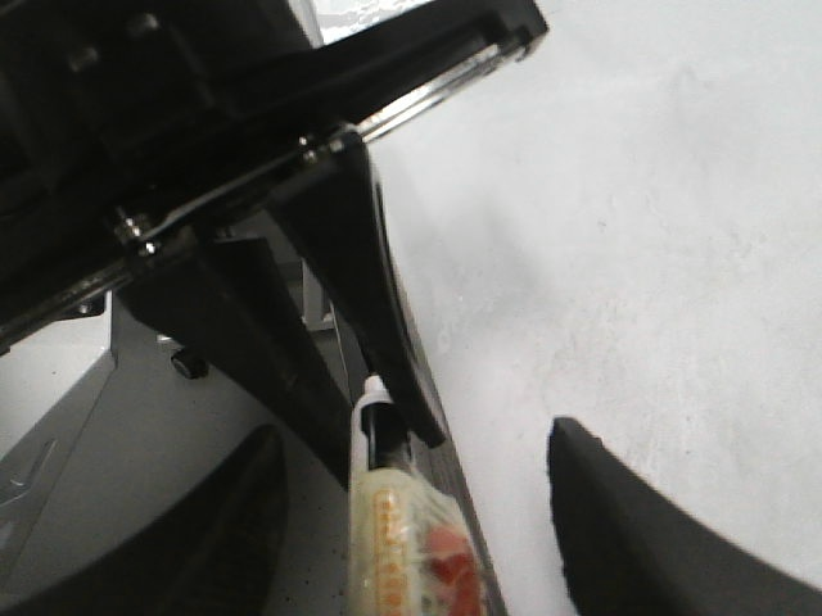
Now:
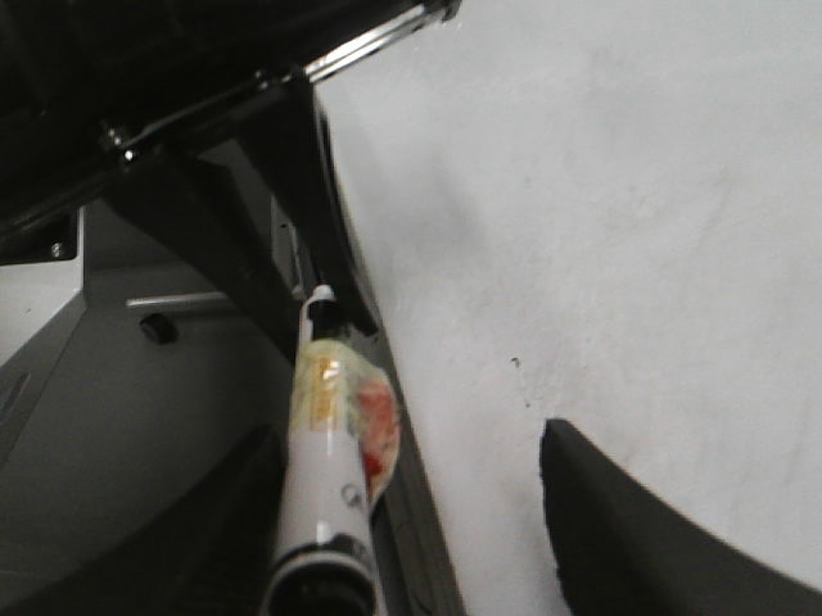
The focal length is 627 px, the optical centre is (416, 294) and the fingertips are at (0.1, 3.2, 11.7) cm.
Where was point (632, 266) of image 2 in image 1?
[740, 328]
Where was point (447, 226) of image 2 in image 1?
[507, 276]
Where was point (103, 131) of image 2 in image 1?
[119, 220]
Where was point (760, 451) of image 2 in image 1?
out of view
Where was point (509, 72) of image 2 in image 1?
[573, 98]
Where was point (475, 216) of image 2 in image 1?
[540, 265]
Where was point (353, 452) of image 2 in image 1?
out of view
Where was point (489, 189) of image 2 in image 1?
[556, 234]
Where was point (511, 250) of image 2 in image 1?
[587, 306]
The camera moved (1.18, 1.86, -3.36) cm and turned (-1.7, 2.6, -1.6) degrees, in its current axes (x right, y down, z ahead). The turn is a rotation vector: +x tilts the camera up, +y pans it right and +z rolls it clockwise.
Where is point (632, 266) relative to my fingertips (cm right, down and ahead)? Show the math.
In image 1: (740, 328)
Lens distortion: small
Without the rotation = (740, 328) rotated by (1.7, -2.6, 1.6) degrees = (704, 317)
Shift in x = 704 − 632 = 72 px
Pixels from centre = 704 − 416 = 288 px
Depth = (focal length × move right − pixels from centre × move ahead) ÷ shift = (627 × 1.18 − 288 × (-3.36)) ÷ 72 = (739.86 − (-967.68)) ÷ 72 = 1707.54 ÷ 72 = 23.7 cm
Right of the camera = (x − centre x) × depth ÷ focal length = (632 − 416) × 23.7 ÷ 627 = 8.2 cm
Down from the camera = (y − centre y) × depth ÷ focal length = (266 − 294) × 23.7 ÷ 627 = -1.1 cm
From the fingertips = (right, down, depth) − fingertips = (8.2, -1.1, 23.7) − (0.1, 3.2, 11.7) = (8.1, -4.3, 12.0) cm
Between the fingers? no
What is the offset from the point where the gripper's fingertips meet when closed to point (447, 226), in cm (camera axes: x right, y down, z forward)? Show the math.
In image 1: (507, 276)
Lens distortion: small
Without the rotation = (507, 276) rotated by (1.7, -2.6, 1.6) degrees = (479, 260)
Shift in y = 260 − 226 = 34 px
Pixels from centre = 260 − 294 = -34 px
Depth = (focal length × move down − pixels from centre × move ahead) ÷ shift = (627 × 1.86 − (-34) × (-3.36)) ÷ 34 = (1166.22 − 114.24) ÷ 34 = 1051.98 ÷ 34 = 30.9 cm
Right of the camera = (x − centre x) × depth ÷ focal length = (447 − 416) × 30.9 ÷ 627 = 1.5 cm
Down from the camera = (y − centre y) × depth ÷ focal length = (226 − 294) × 30.9 ÷ 627 = -3.4 cm
From the fingertips = (right, down, depth) − fingertips = (1.5, -3.4, 30.9) − (0.1, 3.2, 11.7) = (1.4, -6.6, 19.2) cm
Between the fingers? no
